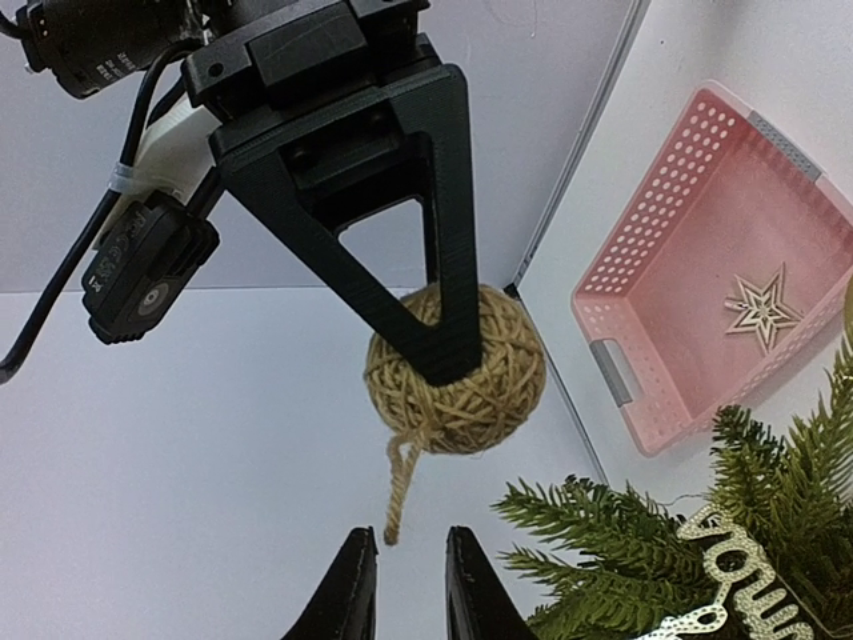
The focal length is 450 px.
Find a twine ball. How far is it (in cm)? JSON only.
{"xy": [467, 416], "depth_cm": 12.2}
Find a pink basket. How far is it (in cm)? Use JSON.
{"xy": [729, 200], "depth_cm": 36.4}
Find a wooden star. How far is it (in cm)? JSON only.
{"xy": [765, 314], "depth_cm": 33.0}
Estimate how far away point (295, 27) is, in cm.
9.2
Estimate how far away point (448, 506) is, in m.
0.519
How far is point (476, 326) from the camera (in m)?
0.120
